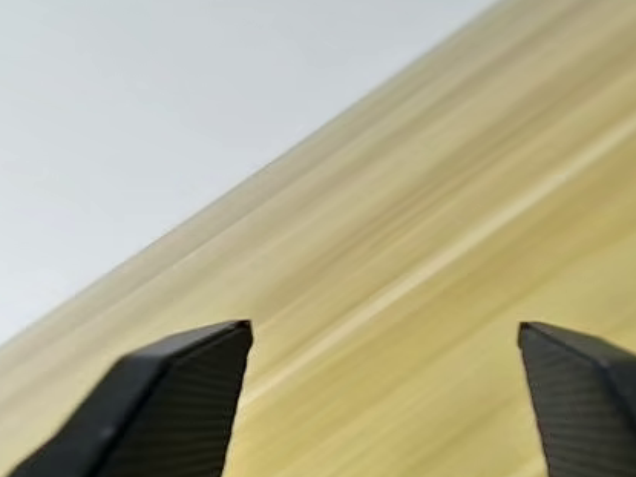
Prompt: Depth to pixel (193, 63), please.
Response: 48.9 cm

Prompt: Which is further off, pixel (393, 210) or pixel (245, 167)?
Response: pixel (245, 167)

Prompt: Tell me the distance from the viewpoint to pixel (330, 52).
Response: 51.0 cm

Prompt: depth from camera for pixel (109, 66)
Response: 47.7 cm

Prompt: need distance pixel (351, 78) to pixel (330, 52)
Response: 3.4 cm

Prompt: Let me check the distance from pixel (393, 210) to pixel (207, 74).
Response: 26.9 cm

